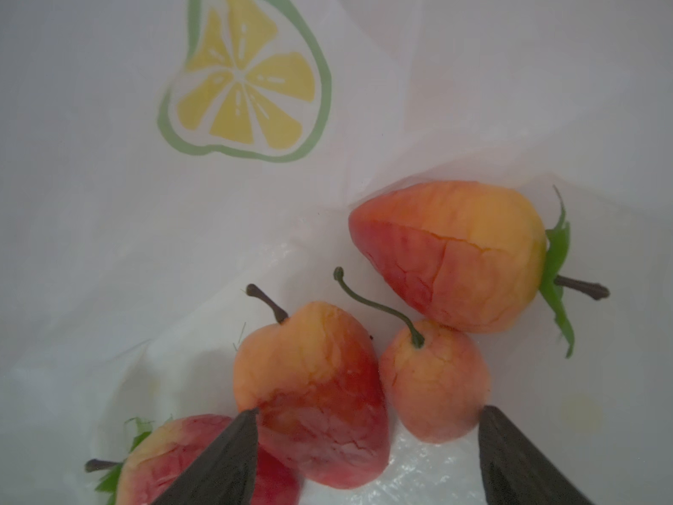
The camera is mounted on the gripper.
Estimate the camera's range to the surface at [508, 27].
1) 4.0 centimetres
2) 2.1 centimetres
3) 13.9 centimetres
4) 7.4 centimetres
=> 3) 13.9 centimetres
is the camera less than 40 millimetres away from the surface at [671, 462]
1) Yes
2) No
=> 2) No
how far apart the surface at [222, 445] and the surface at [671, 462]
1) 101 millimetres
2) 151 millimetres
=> 2) 151 millimetres
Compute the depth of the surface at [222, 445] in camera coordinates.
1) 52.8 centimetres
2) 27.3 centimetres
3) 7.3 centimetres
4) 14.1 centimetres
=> 3) 7.3 centimetres
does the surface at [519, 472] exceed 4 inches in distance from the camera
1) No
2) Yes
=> 1) No
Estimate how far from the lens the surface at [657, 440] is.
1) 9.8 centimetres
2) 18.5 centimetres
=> 1) 9.8 centimetres
